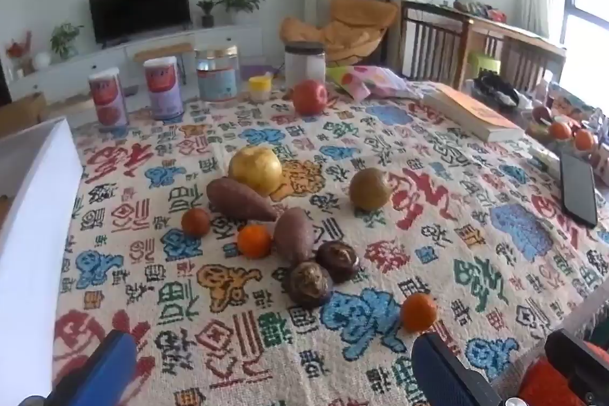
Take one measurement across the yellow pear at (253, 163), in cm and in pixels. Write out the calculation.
Actual size ≈ 6.4 cm
Edge pixels: (234, 153), (281, 180)
Size in the image = √((281 − 234)² + (180 − 153)²) = 54 px
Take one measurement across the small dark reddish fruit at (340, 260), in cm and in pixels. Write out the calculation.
Actual size ≈ 4.2 cm
Edge pixels: (325, 242), (353, 276)
Size in the image = √((353 − 325)² + (276 − 242)²) = 44 px
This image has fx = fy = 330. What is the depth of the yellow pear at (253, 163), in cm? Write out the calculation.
Distance from the camera = focal length × actual size / size in the image = 330 × 6.4 / 54 = 39.1 cm
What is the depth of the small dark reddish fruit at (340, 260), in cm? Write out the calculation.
Distance from the camera = focal length × actual size / size in the image = 330 × 4.2 / 44 = 31.5 cm
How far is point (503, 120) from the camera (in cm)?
56.3
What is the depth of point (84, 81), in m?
2.392
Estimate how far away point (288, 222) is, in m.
0.322
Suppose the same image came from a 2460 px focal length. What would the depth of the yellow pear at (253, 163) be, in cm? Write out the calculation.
Distance from the camera = focal length × actual size / size in the image = 2460 × 6.4 / 54 = 291.6 cm
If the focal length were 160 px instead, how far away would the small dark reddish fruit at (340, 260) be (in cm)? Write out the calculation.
Distance from the camera = focal length × actual size / size in the image = 160 × 4.2 / 44 = 15.3 cm
